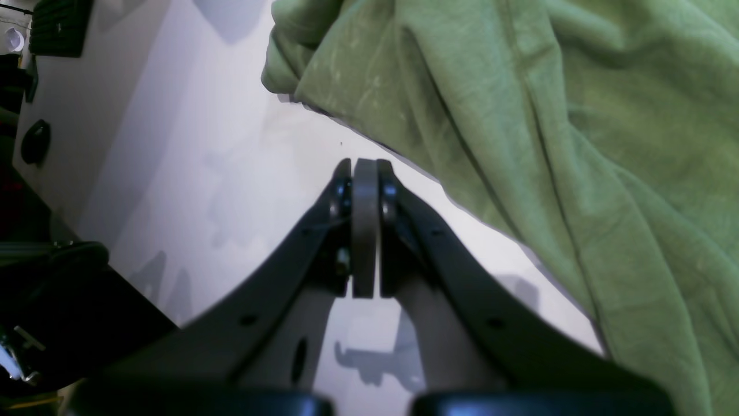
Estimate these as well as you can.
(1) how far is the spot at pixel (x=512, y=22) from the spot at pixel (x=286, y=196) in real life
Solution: Approximately 19.7 cm
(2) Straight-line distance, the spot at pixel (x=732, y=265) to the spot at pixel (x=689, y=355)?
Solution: Approximately 3.8 cm
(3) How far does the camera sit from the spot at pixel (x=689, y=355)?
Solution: Approximately 12.2 cm
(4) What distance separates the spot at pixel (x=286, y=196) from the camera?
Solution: Approximately 26.7 cm
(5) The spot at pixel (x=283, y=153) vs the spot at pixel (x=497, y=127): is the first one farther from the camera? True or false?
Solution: True
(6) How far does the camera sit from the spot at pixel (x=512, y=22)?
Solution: Approximately 14.6 cm
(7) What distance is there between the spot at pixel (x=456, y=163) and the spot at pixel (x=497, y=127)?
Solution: Approximately 3.3 cm
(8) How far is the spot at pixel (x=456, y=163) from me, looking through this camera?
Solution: Approximately 17.0 cm
